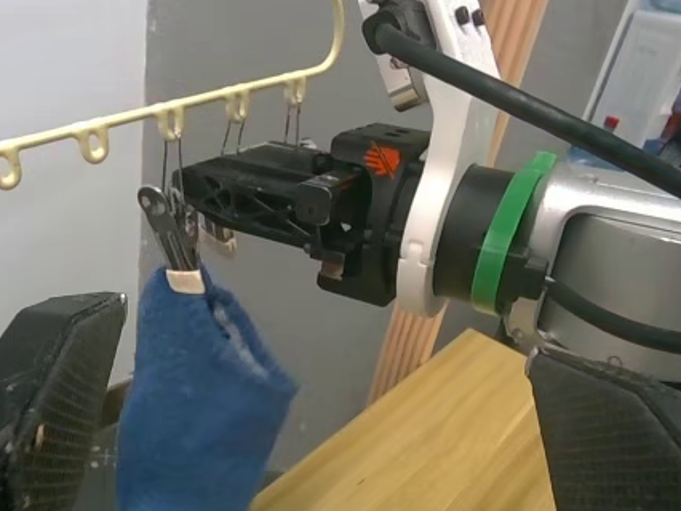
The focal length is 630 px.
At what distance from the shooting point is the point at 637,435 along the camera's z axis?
0.079 m

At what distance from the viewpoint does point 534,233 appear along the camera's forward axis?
8.26 inches

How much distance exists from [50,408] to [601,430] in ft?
0.234

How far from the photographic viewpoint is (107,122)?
0.204 m

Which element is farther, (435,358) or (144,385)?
(435,358)

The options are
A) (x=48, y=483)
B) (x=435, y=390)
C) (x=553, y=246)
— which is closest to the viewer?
(x=48, y=483)

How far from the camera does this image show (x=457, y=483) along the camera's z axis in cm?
44.3

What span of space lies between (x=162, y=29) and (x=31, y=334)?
951 millimetres

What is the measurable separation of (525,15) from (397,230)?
0.290 meters

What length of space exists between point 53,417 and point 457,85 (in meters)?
0.146

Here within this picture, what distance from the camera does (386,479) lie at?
432mm

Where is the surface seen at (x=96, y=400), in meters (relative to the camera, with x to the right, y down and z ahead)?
(-0.035, 0.021, 0.087)

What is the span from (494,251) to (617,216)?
0.122 feet

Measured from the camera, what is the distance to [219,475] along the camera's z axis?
0.276 metres

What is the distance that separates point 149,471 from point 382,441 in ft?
0.750

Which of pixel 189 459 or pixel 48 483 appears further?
pixel 189 459

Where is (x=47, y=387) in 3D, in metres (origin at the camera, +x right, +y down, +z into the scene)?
(-0.033, 0.015, 0.066)

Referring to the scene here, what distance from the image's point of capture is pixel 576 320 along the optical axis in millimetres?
205

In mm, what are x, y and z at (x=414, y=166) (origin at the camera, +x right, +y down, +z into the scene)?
(25, -30, 224)

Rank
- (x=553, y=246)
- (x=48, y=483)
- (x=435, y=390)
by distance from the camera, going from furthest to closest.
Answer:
1. (x=435, y=390)
2. (x=553, y=246)
3. (x=48, y=483)

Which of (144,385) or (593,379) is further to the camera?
(144,385)

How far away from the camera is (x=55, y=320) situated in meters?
0.078

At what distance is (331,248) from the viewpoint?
22.4 cm
